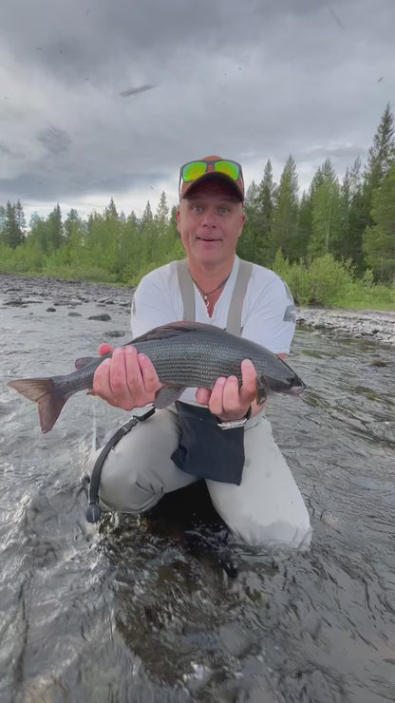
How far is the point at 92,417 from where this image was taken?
6027 millimetres

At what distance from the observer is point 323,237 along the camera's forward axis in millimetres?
47531

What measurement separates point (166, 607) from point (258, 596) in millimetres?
668

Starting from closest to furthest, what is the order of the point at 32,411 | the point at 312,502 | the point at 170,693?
the point at 170,693 → the point at 312,502 → the point at 32,411

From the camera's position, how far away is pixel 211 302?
3.66 m

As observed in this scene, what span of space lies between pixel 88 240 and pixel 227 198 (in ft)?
235

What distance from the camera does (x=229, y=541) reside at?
10.9 feet

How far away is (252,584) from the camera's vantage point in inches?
115

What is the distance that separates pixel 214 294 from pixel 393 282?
115 feet

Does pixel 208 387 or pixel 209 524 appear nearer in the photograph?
pixel 208 387

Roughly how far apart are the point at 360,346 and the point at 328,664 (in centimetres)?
1174

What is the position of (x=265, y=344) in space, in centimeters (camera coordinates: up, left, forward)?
(6, -58, 335)

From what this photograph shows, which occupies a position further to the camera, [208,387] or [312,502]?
[312,502]

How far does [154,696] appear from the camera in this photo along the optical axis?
216cm

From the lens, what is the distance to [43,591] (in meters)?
2.75

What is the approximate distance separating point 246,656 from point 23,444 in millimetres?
3558

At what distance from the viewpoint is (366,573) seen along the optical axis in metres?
3.07

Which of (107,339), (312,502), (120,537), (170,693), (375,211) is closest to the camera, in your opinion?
(170,693)

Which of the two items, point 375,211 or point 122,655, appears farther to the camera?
point 375,211

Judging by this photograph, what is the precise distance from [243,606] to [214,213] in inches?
123

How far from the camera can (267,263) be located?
161 ft

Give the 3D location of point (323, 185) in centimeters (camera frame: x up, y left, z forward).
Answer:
(2011, -1527, 4800)

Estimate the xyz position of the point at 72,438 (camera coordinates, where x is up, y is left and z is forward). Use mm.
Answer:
(-1145, 1645, 5211)
